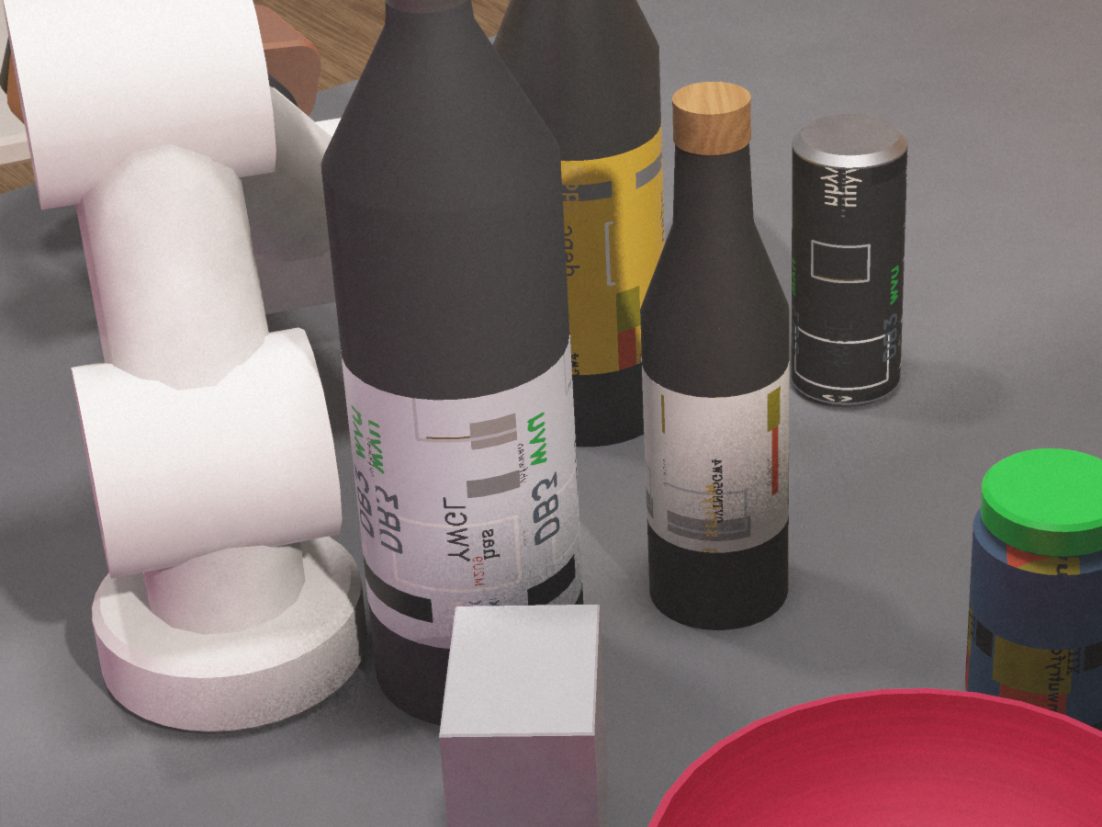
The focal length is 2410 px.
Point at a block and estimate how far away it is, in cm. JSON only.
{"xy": [524, 718], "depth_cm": 83.9}
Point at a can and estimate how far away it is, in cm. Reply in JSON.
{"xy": [848, 258], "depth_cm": 111.6}
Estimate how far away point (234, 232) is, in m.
0.945
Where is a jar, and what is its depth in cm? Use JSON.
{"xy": [1039, 583], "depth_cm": 90.5}
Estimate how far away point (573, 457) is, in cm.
94.4
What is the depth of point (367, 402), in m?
0.906
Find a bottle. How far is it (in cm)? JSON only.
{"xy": [715, 383], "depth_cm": 95.4}
